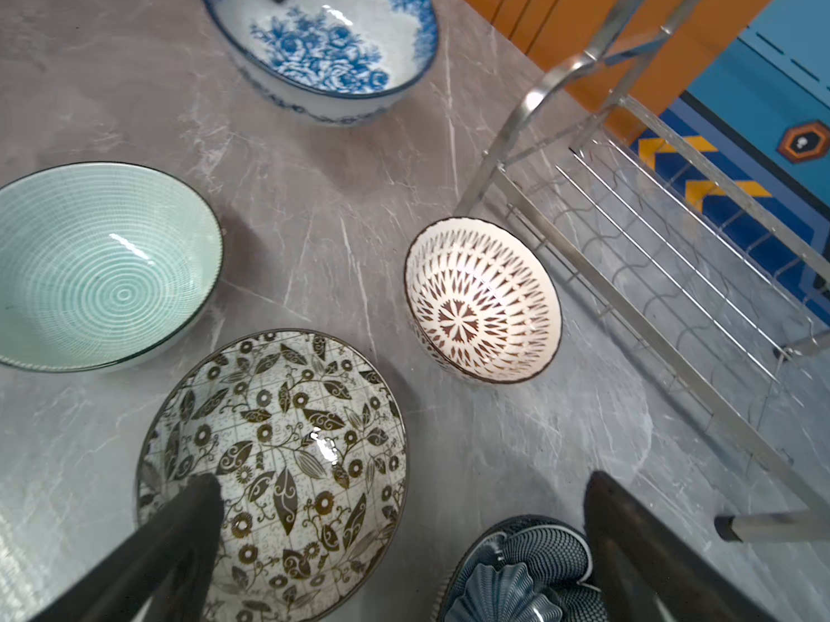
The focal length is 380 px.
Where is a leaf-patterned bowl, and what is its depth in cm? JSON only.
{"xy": [280, 468], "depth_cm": 21.4}
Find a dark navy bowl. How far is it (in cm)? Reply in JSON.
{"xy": [524, 572], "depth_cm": 21.2}
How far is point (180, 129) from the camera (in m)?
0.308
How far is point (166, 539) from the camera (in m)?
0.072
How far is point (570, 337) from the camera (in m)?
0.335
